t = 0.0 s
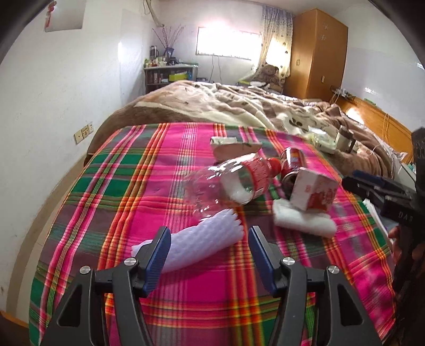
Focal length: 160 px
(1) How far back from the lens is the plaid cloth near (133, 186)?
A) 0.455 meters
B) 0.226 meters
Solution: B)
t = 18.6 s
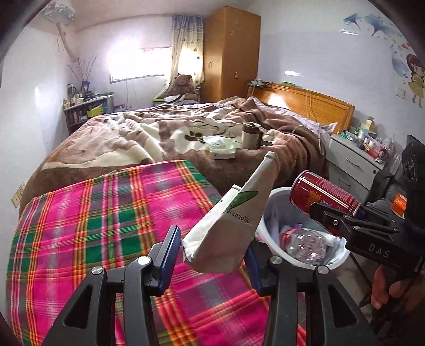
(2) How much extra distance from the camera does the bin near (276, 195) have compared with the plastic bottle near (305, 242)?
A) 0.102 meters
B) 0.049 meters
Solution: A)
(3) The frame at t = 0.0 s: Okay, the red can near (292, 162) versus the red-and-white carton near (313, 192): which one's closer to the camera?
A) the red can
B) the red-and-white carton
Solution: B)
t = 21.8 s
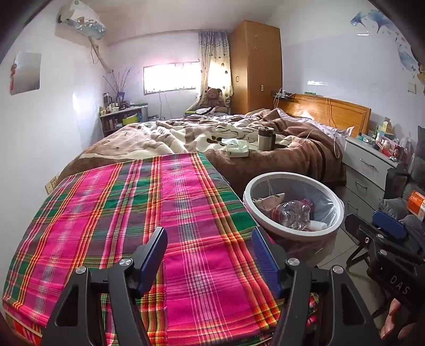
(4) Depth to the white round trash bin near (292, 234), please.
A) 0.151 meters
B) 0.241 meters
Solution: B)
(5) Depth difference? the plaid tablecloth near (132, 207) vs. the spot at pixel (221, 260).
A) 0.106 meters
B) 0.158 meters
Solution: A)
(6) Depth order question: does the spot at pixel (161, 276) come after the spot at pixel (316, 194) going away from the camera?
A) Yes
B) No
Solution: B)
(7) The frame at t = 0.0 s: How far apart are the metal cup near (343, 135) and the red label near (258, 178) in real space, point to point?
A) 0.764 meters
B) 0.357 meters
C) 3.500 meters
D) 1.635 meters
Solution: A)
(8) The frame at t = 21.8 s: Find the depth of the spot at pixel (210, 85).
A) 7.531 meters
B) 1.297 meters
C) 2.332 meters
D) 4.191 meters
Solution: C)
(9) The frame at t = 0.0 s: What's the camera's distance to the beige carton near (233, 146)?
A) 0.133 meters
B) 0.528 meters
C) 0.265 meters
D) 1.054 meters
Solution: C)
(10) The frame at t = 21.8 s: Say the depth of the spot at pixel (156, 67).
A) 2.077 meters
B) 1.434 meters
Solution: A)
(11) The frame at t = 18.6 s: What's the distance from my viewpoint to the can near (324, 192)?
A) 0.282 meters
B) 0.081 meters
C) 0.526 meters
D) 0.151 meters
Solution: D)
